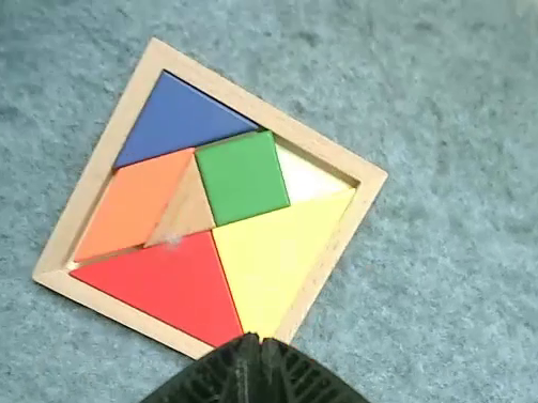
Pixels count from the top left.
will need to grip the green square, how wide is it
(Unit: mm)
35
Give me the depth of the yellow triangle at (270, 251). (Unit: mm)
225
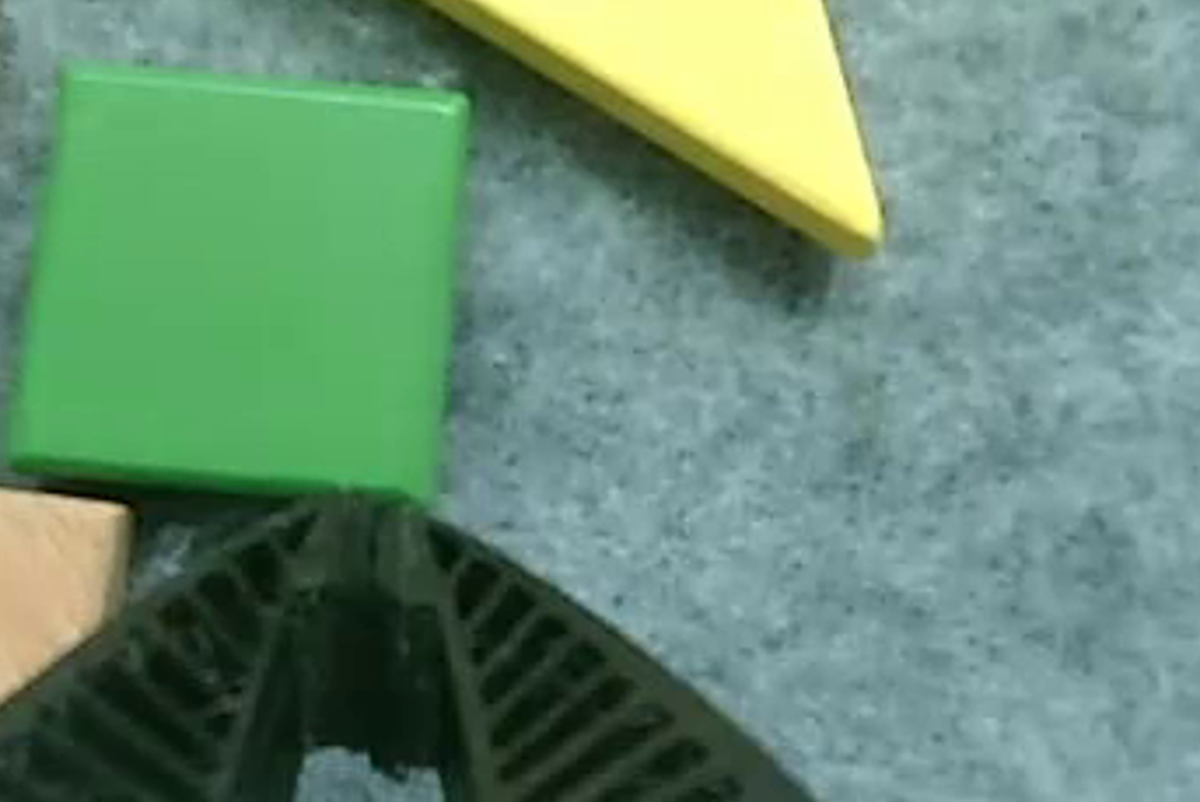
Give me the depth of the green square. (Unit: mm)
130
